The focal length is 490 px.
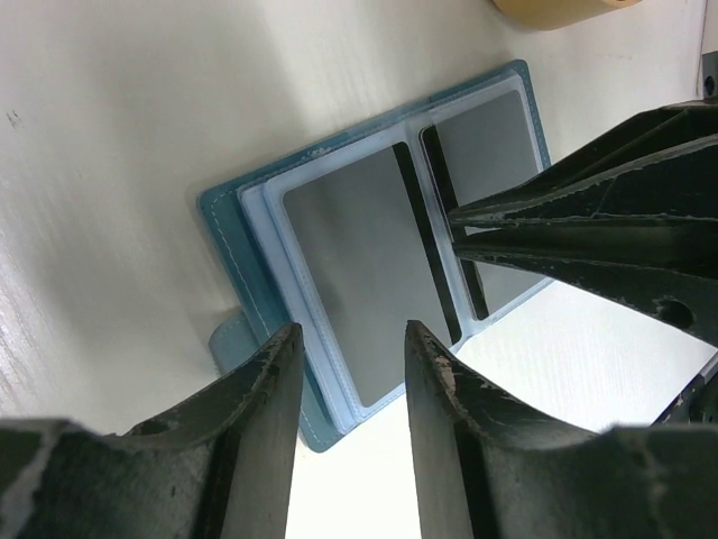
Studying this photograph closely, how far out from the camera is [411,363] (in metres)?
0.122

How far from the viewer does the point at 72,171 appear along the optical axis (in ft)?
0.423

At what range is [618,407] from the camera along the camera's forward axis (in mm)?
299

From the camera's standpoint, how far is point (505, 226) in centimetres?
16.1

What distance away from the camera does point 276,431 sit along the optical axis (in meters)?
0.095

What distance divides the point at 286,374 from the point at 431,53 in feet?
0.463

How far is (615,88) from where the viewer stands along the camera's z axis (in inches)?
10.15

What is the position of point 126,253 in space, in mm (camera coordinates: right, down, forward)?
(-67, -5, 138)

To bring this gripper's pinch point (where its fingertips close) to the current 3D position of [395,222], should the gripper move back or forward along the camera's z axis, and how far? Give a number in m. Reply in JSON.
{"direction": "forward", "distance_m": 0.030}

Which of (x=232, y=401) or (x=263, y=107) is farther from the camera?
(x=263, y=107)

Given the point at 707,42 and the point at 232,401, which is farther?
the point at 707,42

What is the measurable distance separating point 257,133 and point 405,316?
0.279 ft

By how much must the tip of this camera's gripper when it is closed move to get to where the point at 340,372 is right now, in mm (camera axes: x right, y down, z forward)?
(-5, 18, 24)

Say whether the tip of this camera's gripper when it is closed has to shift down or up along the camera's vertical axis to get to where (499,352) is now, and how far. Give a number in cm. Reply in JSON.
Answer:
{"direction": "down", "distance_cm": 2.0}

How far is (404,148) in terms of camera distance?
0.588 ft

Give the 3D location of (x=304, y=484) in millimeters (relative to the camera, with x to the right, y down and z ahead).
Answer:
(-20, 80, 180)

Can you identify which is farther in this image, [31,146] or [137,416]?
[137,416]

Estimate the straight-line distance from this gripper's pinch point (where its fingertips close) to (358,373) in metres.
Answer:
0.033

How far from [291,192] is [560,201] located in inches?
3.20

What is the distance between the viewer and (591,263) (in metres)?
0.138

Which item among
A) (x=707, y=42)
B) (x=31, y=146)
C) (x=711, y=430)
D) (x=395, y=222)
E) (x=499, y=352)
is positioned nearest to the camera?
(x=711, y=430)

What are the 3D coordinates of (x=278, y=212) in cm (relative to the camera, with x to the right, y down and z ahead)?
(-2.5, -1.8, 15.3)

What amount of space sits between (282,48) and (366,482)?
16.5cm

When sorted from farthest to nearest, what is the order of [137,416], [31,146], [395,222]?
[395,222] → [137,416] → [31,146]

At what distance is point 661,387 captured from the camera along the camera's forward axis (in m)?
0.327

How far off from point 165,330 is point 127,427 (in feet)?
0.100
